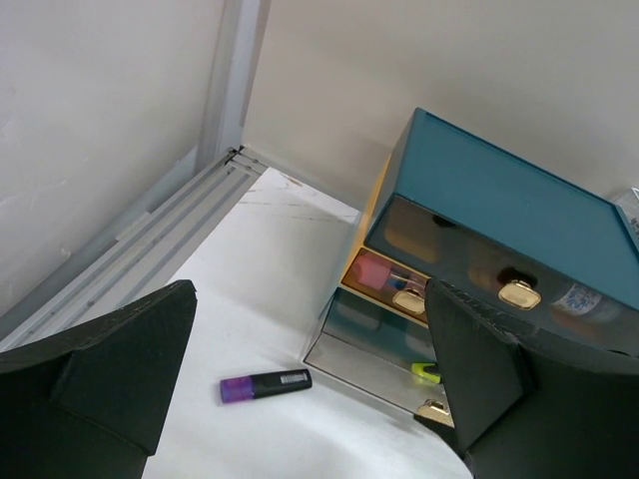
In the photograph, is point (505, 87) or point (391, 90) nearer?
point (505, 87)

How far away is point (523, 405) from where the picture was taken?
2.95 inches

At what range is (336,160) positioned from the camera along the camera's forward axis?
72.7 centimetres

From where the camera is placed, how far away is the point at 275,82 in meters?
0.677

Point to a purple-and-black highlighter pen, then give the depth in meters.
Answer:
[265, 383], 0.431 meters

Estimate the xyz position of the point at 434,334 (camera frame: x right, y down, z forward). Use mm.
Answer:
(39, 31, 134)

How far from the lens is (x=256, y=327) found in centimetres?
49.2

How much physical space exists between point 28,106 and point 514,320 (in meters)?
0.436

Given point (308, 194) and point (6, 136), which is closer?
point (6, 136)

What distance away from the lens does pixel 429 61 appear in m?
0.576

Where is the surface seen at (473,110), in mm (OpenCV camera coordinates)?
(233, -207, 597)

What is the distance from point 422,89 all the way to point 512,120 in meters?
0.143

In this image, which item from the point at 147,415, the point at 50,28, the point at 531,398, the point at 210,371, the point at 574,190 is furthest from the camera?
the point at 574,190

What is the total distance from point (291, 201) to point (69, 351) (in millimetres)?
617

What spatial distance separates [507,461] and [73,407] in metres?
0.091

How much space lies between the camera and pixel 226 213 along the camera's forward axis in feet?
2.039

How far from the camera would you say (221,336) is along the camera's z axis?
1.535 feet

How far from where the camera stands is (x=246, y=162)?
29.64 inches
